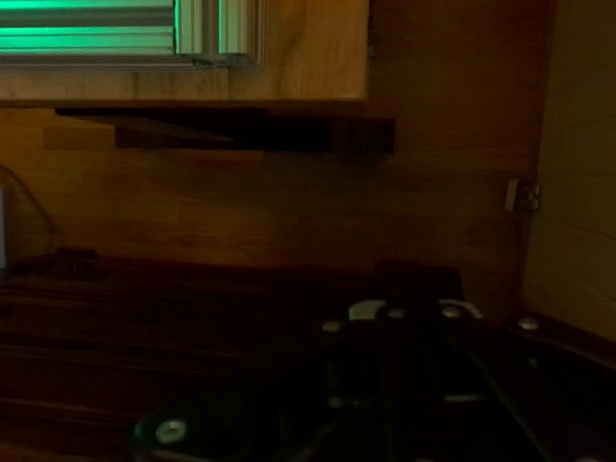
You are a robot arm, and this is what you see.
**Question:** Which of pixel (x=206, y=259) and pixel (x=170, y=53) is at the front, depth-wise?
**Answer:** pixel (x=170, y=53)

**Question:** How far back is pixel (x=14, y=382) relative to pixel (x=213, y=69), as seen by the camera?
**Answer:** 14.7cm

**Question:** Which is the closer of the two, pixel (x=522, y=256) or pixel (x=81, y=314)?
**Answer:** pixel (x=81, y=314)

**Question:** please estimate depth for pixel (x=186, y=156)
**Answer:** 119.6cm

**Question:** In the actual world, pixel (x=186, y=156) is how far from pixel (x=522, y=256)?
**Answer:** 83.7cm

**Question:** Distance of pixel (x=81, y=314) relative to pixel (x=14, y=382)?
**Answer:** 23.6cm

